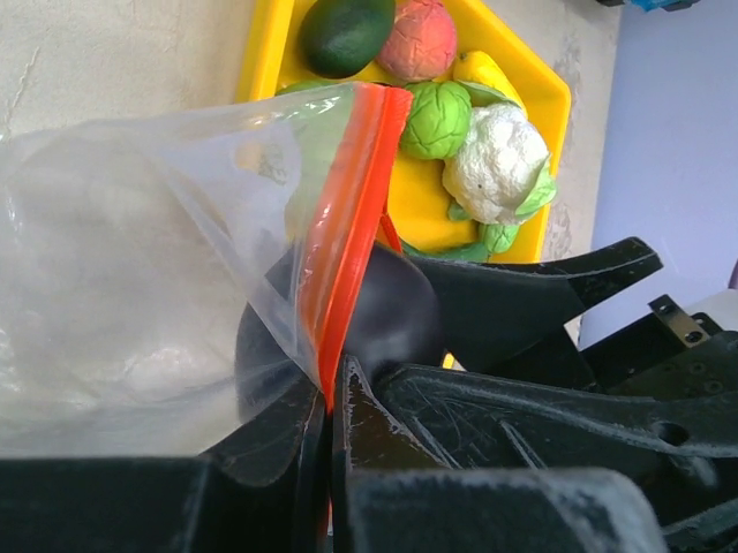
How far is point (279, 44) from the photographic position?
0.985 ft

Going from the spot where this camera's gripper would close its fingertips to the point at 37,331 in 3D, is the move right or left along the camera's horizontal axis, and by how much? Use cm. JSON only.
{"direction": "left", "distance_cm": 18.5}

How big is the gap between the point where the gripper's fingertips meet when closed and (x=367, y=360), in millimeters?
10

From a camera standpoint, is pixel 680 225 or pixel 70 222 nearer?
pixel 70 222

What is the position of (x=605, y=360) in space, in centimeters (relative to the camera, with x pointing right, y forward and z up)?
(10.4, 22.0, -3.7)

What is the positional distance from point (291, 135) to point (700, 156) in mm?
697

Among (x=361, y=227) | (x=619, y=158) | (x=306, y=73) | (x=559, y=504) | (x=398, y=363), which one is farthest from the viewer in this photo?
(x=619, y=158)

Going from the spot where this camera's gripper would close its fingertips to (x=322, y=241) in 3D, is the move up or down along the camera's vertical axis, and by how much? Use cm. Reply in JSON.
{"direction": "up", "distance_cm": 3.5}

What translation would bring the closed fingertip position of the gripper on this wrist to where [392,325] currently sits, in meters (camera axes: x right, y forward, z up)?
(0.017, 0.010, 0.010)

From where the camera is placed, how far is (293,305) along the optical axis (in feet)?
0.463

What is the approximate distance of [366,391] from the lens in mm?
109

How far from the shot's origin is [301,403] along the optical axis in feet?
0.327

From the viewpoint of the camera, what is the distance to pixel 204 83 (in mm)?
334

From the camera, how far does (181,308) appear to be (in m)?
0.314

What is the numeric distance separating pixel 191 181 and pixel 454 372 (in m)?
0.218

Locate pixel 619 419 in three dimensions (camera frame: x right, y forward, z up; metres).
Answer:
(0.072, 0.142, -0.041)

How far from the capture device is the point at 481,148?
0.443 metres

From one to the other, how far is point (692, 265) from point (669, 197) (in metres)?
0.108

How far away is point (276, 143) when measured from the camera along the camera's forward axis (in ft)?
0.927

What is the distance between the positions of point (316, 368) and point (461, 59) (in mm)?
426

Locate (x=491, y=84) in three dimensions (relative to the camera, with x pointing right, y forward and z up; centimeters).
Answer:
(11.5, 46.9, 18.1)

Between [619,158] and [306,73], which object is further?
[619,158]

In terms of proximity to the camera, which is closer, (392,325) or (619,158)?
(392,325)

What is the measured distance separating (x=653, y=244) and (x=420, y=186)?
0.486 meters

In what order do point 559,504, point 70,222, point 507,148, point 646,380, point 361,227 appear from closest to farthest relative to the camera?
point 559,504, point 361,227, point 646,380, point 70,222, point 507,148

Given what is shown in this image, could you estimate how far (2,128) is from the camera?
262 millimetres

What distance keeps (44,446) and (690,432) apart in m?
0.327
